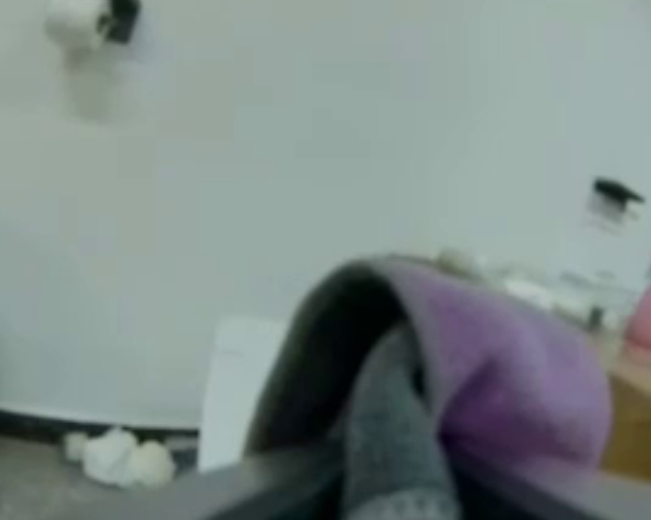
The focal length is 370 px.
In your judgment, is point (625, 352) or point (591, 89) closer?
point (625, 352)

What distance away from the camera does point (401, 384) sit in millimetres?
88

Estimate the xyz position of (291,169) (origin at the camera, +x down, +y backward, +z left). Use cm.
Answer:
(-21.8, -88.5, 8.5)

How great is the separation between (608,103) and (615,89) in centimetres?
8.7

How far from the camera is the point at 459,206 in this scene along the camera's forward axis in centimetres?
103.3

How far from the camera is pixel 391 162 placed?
94.5cm

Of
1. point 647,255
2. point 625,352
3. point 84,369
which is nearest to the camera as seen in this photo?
point 625,352

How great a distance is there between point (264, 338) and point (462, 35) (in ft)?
3.149

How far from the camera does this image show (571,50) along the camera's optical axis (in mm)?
1013

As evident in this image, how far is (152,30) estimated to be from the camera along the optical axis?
2.392 feet

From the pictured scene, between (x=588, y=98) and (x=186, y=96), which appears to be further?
(x=588, y=98)

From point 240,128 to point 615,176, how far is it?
56.81 inches

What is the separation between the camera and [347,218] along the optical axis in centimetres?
95.0

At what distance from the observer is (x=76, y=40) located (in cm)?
61.1

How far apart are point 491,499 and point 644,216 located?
1948mm

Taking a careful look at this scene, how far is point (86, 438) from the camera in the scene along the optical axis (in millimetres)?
859

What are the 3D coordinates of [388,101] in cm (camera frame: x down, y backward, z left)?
(-41.7, -90.6, -15.7)
